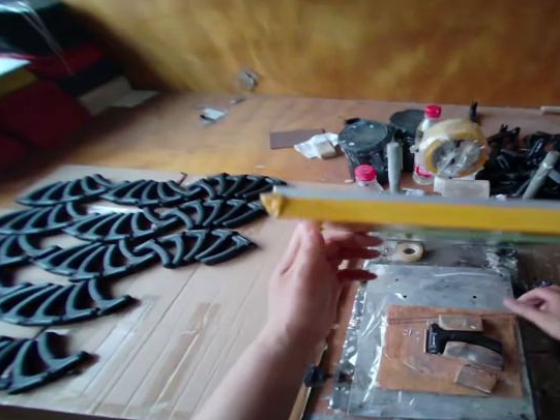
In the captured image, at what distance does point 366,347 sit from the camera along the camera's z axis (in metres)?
0.42

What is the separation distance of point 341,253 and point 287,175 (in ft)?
2.18

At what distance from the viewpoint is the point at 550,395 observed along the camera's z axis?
312mm

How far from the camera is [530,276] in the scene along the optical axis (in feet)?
1.61

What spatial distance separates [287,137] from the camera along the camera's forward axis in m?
1.13

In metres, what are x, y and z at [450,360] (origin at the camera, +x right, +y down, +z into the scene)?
(0.213, 0.264, 0.352)

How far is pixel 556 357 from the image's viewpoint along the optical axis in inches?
14.16

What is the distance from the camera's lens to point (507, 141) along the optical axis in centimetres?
86.4

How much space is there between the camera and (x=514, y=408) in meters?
0.28

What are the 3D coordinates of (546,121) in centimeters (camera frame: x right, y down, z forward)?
(80.0, -39.3, 90.7)

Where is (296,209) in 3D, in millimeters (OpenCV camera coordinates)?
(7, -1, 161)

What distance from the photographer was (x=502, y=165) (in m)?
0.71

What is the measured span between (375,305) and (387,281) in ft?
0.19

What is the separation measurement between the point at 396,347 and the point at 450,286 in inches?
6.30

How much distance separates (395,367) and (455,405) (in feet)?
0.33

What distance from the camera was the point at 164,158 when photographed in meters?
1.16
